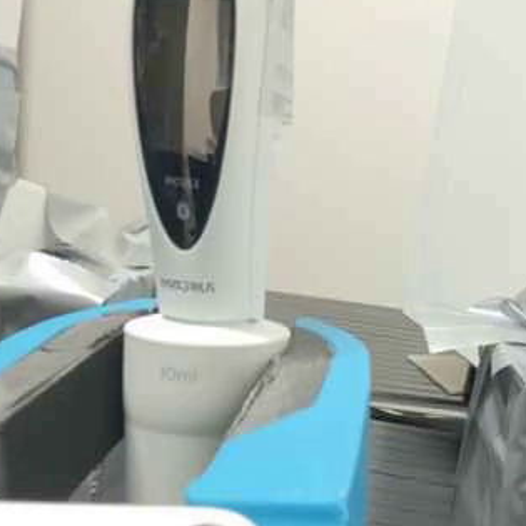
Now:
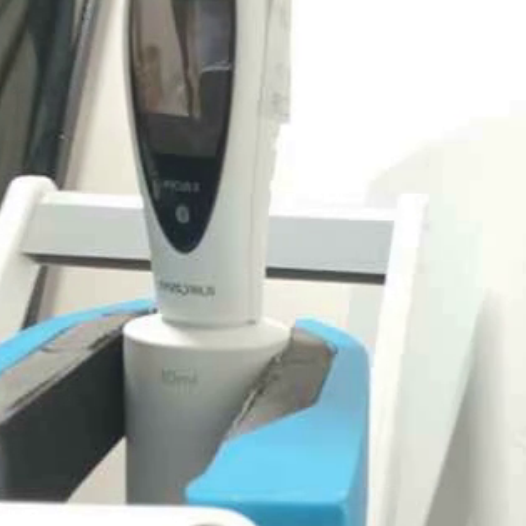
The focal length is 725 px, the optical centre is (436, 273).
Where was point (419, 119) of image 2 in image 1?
out of view
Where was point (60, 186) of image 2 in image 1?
out of view
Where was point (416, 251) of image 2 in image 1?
out of view
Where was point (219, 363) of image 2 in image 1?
moved
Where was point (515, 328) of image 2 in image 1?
out of view
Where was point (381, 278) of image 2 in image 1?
out of view
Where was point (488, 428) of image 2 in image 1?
out of view
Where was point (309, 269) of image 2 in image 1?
out of view
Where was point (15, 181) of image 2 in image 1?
out of view
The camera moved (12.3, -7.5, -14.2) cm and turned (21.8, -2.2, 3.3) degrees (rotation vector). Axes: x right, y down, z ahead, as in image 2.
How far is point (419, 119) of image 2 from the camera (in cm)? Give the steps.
In image 1: out of view, so can't triangulate
Depth ≈ 118.2 cm
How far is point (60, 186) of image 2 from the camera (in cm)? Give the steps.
In image 1: out of view, so can't triangulate
Depth ≈ 131.5 cm
